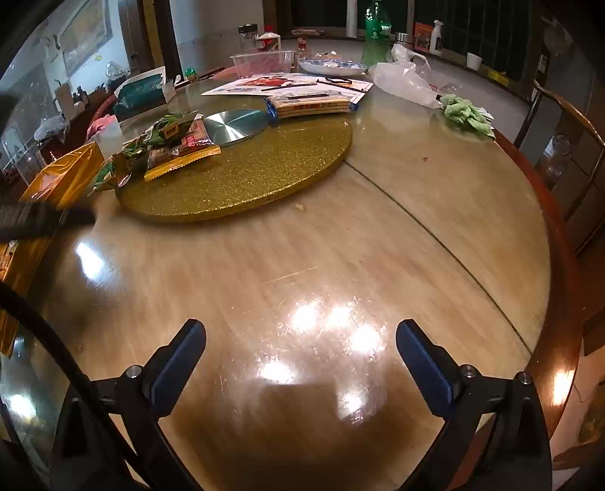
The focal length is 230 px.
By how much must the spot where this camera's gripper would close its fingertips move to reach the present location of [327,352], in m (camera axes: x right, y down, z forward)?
(0.015, 0.021, 0.001)

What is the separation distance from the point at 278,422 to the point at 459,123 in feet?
1.716

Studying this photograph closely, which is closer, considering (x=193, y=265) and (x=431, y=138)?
(x=193, y=265)

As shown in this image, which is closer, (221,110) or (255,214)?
(255,214)

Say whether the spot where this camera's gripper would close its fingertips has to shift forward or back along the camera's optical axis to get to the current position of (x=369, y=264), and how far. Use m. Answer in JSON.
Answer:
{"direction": "forward", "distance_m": 0.033}

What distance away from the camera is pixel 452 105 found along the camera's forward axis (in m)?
0.292

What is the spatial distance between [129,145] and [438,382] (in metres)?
0.341

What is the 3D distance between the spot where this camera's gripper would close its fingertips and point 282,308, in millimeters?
22

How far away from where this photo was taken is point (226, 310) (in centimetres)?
14.7

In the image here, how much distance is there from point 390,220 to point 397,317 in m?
0.085

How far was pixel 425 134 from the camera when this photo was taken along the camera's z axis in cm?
28.1

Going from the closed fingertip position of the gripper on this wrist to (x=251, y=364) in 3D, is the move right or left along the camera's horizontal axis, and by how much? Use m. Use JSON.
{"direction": "left", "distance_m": 0.030}

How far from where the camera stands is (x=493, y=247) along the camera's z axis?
166mm

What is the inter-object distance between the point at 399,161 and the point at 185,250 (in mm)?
243

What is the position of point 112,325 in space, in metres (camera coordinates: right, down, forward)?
(-0.151, 0.057, 0.137)

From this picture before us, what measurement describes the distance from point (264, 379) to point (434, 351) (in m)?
0.094

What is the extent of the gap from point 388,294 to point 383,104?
361 mm

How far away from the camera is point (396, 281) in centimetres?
15.4

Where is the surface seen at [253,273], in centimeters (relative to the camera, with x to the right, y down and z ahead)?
(-3.3, 1.3, 16.3)

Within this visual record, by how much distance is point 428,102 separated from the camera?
32.1 centimetres

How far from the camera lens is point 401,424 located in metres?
0.100

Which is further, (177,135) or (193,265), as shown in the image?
(177,135)

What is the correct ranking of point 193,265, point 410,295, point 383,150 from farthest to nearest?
point 383,150 → point 193,265 → point 410,295

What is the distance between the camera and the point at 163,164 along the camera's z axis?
0.187m

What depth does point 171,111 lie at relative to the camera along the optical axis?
396 mm

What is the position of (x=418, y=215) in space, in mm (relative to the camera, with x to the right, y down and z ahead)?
(108, -35, 189)

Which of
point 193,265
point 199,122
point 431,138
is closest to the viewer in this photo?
point 193,265
